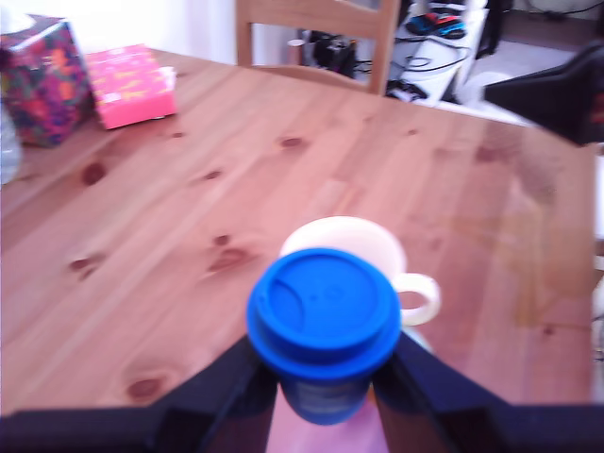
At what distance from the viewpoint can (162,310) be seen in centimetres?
35.9

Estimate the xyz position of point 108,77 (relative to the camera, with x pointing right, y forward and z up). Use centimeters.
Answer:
(-26.6, 57.9, 20.6)

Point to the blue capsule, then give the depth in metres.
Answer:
[324, 316], 0.090 metres

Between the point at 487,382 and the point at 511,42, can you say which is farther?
the point at 511,42

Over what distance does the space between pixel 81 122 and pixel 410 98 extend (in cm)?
99.0

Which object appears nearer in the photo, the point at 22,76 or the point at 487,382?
the point at 487,382

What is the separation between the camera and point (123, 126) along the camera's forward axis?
1.829 ft

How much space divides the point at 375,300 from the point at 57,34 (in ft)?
1.814

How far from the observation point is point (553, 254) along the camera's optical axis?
397mm

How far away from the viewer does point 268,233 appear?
1.379 feet

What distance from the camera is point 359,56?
128.9cm

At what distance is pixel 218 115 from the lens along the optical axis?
575 mm

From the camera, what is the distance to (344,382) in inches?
3.44

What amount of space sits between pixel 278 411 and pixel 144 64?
0.520 m

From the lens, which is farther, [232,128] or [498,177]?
[232,128]

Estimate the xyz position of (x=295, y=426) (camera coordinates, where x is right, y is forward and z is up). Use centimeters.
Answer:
(-0.6, 29.2, -13.4)

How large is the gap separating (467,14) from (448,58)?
393mm

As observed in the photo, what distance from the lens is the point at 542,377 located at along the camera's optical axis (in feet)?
1.029
